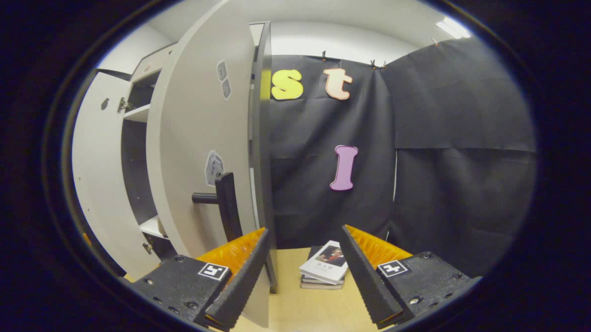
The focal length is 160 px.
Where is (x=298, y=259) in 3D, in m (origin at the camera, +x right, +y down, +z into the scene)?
(0.014, 0.564, 0.706)

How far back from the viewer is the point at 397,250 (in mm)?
82

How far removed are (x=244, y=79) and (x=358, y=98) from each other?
89.5 centimetres

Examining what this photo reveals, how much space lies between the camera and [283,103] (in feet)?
2.94

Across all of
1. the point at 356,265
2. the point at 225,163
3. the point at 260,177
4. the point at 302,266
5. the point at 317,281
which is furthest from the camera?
the point at 302,266

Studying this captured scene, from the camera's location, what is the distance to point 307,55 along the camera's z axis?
0.89 meters

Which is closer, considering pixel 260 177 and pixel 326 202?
pixel 260 177

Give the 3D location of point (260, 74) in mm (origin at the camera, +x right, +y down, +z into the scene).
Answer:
(-82, -241, 306)

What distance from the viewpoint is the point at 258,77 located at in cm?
30.6

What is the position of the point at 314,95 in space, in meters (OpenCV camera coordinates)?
(0.115, -0.502, 0.909)

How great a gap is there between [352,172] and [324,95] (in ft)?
1.89

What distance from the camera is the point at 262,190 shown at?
341mm

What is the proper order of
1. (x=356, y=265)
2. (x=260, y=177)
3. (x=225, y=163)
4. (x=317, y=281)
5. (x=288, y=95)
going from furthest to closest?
(x=288, y=95)
(x=317, y=281)
(x=260, y=177)
(x=225, y=163)
(x=356, y=265)

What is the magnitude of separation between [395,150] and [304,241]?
933 mm

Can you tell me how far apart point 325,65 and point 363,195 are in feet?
3.47

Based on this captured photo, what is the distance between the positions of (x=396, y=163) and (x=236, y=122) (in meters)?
1.04

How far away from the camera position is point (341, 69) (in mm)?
899

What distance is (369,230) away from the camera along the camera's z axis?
973 millimetres

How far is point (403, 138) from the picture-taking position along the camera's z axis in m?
0.84

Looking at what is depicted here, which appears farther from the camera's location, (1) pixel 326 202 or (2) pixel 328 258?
(1) pixel 326 202

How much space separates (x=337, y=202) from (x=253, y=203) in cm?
73.7

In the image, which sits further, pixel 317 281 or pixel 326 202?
pixel 326 202

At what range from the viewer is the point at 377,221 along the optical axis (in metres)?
0.97
